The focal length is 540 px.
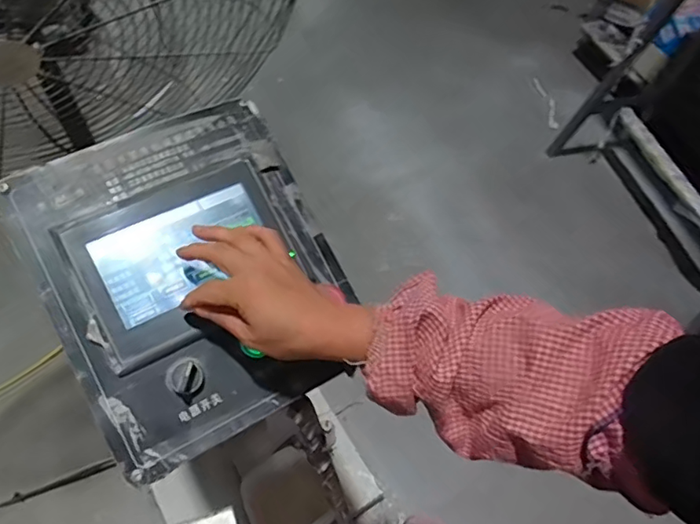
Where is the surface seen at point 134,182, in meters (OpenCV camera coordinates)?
(-0.208, -0.077, 0.512)

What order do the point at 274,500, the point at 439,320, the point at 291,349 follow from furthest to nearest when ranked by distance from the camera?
the point at 274,500
the point at 291,349
the point at 439,320

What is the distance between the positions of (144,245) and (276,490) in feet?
2.60

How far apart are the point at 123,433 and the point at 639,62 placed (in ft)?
7.75

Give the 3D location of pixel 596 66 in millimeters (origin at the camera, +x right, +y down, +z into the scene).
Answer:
(1049, -836, 2324)

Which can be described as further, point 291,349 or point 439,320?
point 291,349

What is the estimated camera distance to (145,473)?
1.489 feet

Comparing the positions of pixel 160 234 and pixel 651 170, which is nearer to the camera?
pixel 160 234

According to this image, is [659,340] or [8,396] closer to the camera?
[659,340]

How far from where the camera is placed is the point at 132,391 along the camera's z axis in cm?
46.1

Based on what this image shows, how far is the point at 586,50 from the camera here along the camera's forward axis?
2.41 metres

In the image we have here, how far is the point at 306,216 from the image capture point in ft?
1.81

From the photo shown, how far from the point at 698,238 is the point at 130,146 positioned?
5.998 ft

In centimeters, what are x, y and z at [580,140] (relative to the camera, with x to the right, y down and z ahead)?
(88.1, -46.4, 208.2)

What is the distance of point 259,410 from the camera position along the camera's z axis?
492mm

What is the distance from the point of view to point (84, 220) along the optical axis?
47.6 cm

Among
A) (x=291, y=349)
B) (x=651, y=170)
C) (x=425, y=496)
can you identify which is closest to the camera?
(x=291, y=349)

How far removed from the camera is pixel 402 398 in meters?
0.40

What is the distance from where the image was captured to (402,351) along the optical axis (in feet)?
1.30

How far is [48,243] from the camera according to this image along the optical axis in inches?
18.80

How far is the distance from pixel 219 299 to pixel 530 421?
25.2 centimetres

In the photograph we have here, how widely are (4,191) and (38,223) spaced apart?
0.04 m

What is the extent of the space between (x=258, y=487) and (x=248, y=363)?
732mm
